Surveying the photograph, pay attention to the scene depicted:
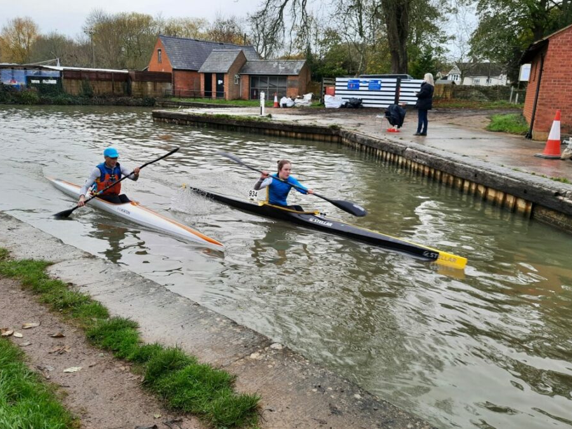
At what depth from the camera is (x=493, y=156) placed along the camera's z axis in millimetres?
11633

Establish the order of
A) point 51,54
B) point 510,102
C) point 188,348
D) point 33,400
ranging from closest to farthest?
point 33,400 → point 188,348 → point 510,102 → point 51,54

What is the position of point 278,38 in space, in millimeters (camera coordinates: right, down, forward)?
(-384, -8349, 22497)

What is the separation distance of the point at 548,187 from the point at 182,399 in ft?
25.2

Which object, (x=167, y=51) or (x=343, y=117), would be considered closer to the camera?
(x=343, y=117)

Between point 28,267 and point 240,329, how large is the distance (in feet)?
8.52

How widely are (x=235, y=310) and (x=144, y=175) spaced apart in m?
8.08

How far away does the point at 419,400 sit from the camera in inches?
146

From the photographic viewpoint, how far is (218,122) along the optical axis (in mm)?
23157

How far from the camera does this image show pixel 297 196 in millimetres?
10830

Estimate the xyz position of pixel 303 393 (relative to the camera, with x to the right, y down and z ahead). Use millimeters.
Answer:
(112, 1164, 3086)

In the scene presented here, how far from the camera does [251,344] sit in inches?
144

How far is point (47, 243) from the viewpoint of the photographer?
19.6 feet

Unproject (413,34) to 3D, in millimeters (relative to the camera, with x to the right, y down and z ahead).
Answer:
(10465, -14849, 39313)

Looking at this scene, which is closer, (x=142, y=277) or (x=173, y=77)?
(x=142, y=277)

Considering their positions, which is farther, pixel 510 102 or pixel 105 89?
pixel 105 89

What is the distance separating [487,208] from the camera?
9718 mm

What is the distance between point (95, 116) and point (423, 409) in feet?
95.9

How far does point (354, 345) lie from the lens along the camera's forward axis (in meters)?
4.47

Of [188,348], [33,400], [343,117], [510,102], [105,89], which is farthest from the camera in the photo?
[105,89]

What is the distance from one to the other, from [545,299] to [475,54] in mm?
35090

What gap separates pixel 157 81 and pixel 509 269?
40.9 m

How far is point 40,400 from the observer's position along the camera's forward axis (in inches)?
107
